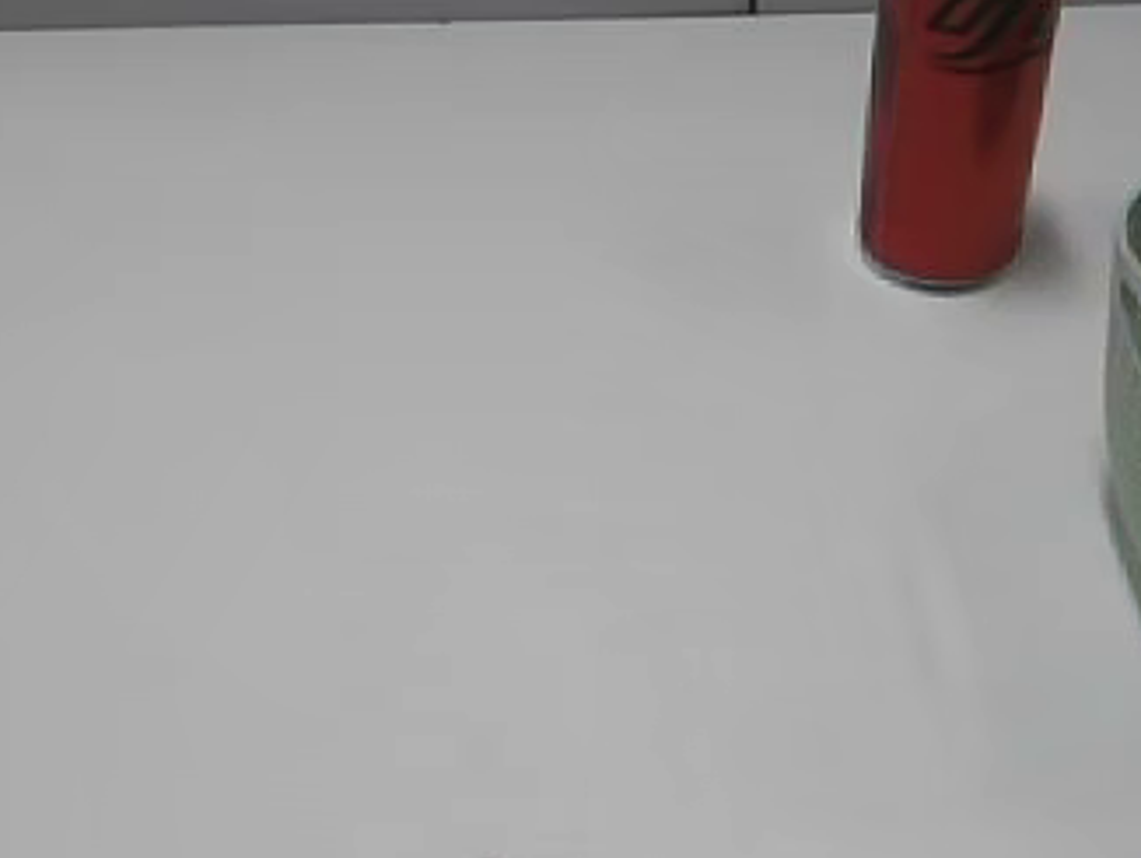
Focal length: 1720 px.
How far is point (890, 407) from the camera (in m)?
0.501
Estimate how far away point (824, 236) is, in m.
0.560
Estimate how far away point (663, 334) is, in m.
0.523
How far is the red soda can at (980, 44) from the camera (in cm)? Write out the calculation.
Physical size: about 5.1 cm
Opposite edges: (877, 31), (1051, 53)
Apparent size = sqrt((1051 - 877)^2 + (53 - 31)^2) = 175 px
Depth = focal length * physical size / apparent size = 1720 * 5.1 / 175 = 50.1 cm
